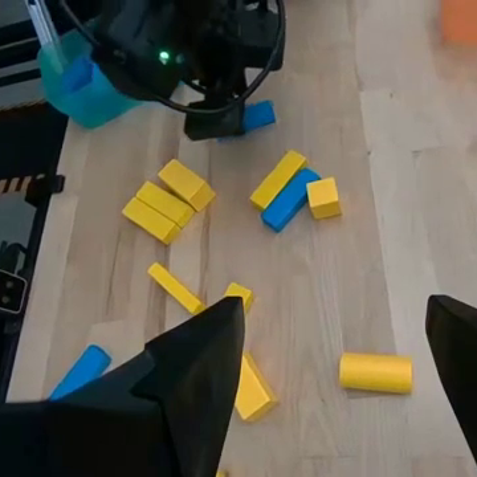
The correct sideways move for the gripper to line up with the short yellow block located at (143, 216) is to the left.
Since the short yellow block located at (143, 216) won't move, the blue block located at (290, 199) must go to the left in the image to meet it.
